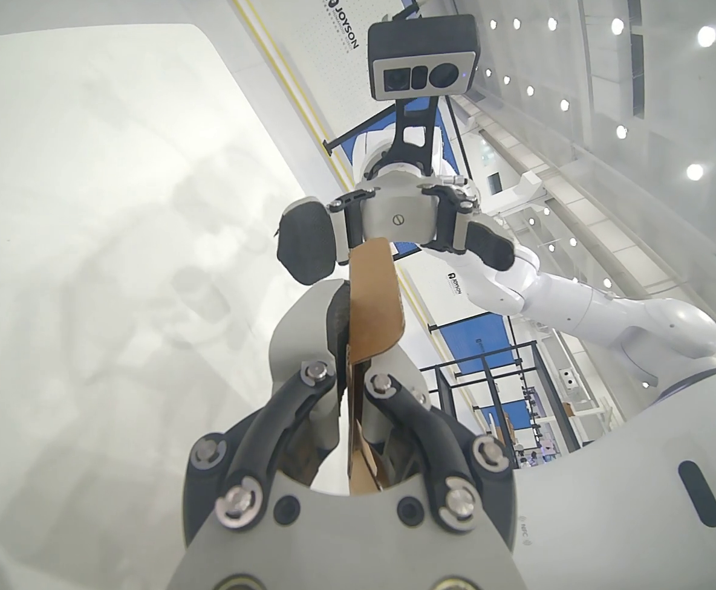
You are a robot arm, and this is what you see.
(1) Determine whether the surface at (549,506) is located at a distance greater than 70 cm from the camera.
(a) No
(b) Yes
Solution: a
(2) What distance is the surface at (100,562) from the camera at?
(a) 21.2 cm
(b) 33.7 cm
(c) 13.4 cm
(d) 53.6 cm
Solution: c
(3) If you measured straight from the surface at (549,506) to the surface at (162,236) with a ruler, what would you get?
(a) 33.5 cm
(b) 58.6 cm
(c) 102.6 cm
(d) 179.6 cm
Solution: b
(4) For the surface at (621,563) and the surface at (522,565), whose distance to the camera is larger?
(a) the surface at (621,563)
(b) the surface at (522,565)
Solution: b
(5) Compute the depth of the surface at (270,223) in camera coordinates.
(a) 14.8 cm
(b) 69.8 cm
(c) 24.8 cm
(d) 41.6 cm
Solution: d
